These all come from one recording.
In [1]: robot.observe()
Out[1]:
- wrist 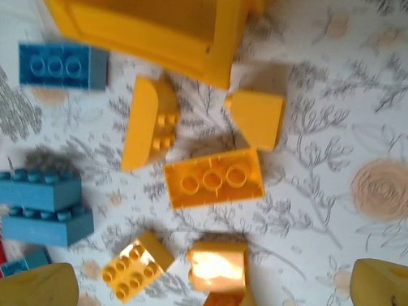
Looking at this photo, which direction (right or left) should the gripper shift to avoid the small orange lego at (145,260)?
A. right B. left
A.
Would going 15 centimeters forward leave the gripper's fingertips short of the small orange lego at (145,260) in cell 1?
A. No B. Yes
A.
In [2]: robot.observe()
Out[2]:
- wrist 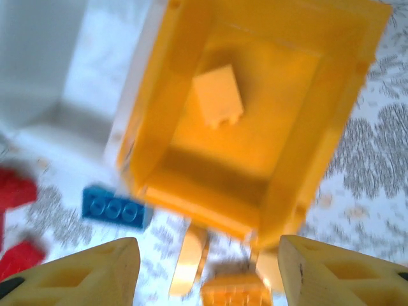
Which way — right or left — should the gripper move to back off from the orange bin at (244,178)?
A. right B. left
B.
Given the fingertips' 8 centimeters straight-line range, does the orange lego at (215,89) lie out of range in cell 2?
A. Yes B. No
A.
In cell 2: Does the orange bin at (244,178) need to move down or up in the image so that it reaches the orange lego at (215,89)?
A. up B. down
A.
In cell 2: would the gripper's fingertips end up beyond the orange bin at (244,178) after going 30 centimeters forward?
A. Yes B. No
A.
